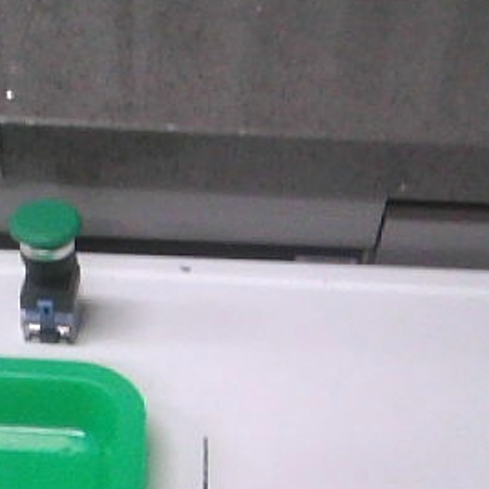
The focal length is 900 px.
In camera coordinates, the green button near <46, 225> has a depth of 46.1 centimeters.
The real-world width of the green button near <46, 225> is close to 3.7 centimeters.
